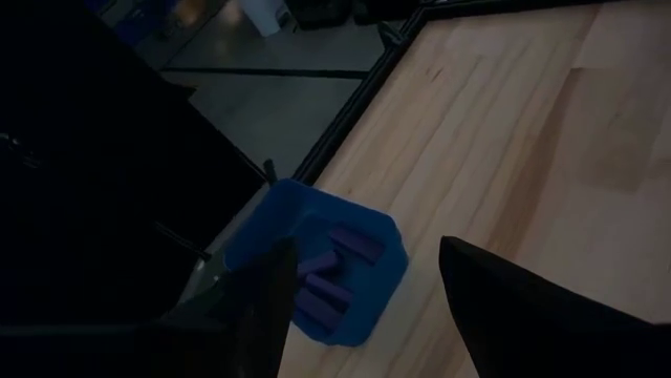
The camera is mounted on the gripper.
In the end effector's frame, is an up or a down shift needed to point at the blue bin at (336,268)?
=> down
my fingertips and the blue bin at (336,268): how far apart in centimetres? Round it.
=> 28 centimeters
